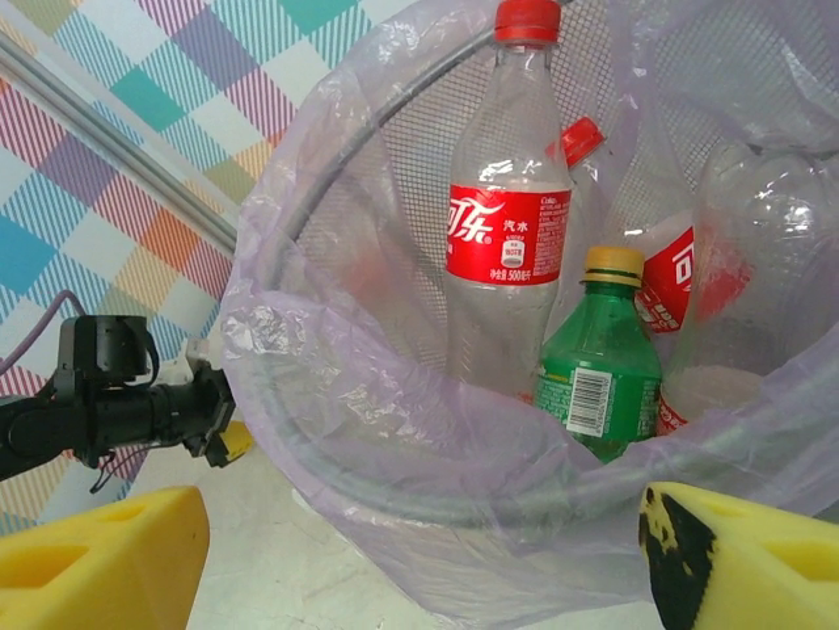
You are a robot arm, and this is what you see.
The camera is staying still. Which way should the green bottle @ 598,364 move so it's centred from side to side in the photo? Left.
Comparing the larger red-label bottle @ 511,184 with the yellow cap @ 619,265, which one lies farther from the fingertips of the gripper? The yellow cap.
For the green bottle @ 598,364 to reach the larger red-label bottle @ 511,184, which vertical direction in the image does it need to move? Up.
